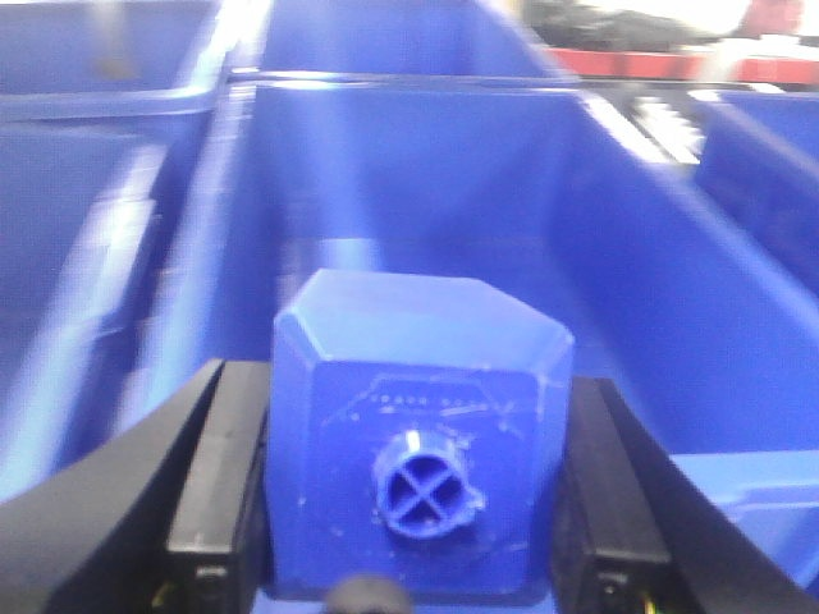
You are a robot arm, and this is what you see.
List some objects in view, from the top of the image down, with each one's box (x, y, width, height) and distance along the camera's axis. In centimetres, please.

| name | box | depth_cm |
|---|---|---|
| blue plastic bin | [246, 0, 331, 83] | 98.0 |
| blue plastic bin | [678, 92, 141, 494] | 58.6 |
| blue plastic bin | [0, 124, 165, 377] | 50.8 |

